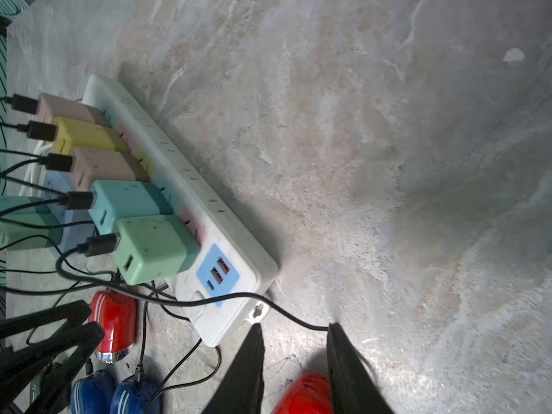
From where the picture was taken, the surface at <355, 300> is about 16 centimetres away.
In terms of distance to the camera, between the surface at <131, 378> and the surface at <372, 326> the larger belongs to the surface at <131, 378>.
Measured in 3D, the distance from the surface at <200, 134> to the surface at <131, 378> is 26 centimetres.
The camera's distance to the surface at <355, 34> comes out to 16 centimetres.
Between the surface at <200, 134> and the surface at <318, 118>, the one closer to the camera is the surface at <318, 118>.
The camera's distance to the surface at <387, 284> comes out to 15 centimetres.
